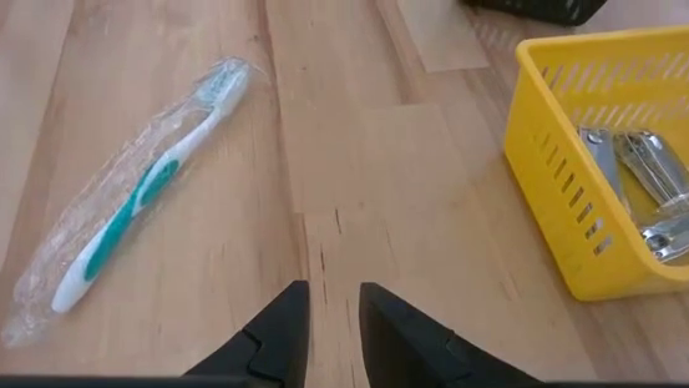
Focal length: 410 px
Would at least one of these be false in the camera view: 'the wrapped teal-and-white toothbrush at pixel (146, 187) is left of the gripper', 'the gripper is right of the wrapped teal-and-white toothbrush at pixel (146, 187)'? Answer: no
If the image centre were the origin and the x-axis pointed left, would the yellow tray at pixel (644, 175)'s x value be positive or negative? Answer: negative
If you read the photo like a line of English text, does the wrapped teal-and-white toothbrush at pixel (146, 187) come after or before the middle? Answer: before
